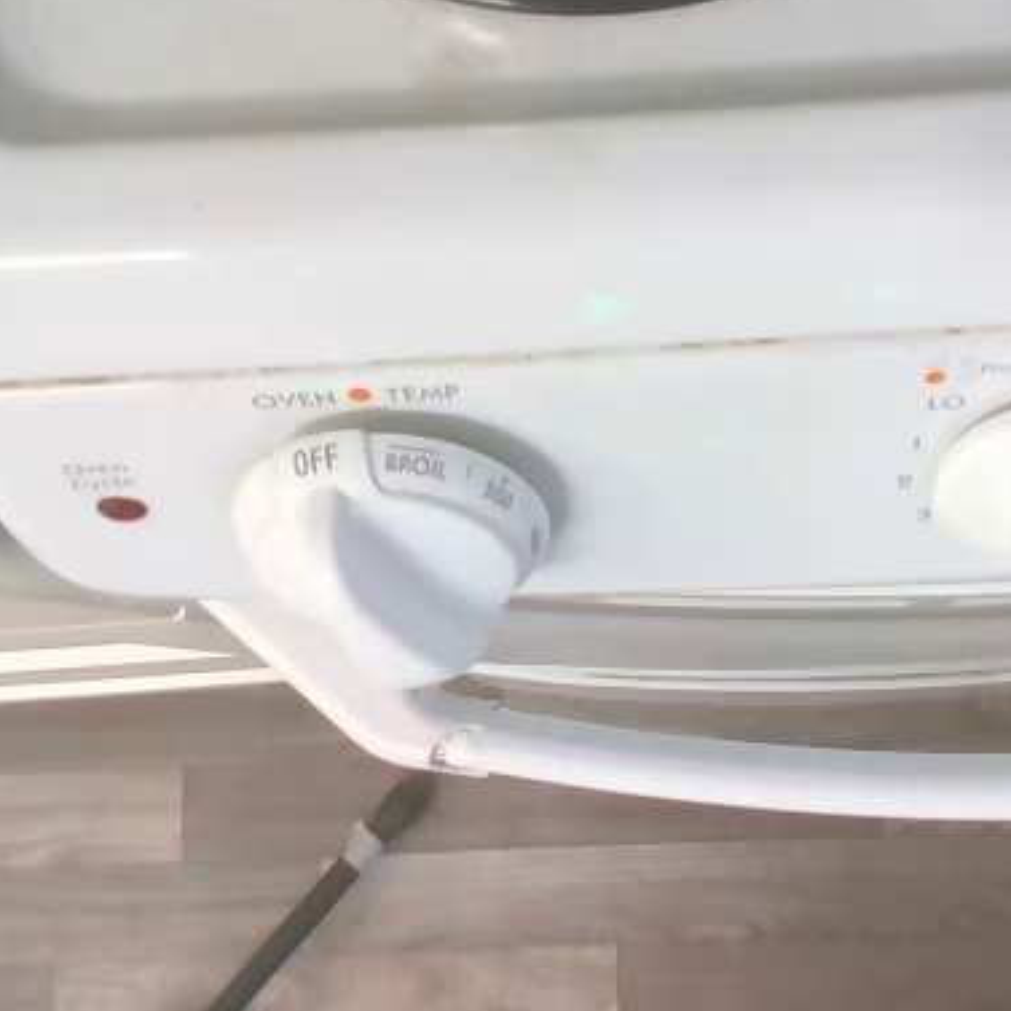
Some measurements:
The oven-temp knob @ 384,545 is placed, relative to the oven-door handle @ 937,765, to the left in this shot.
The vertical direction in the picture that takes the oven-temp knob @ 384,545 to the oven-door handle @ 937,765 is down.
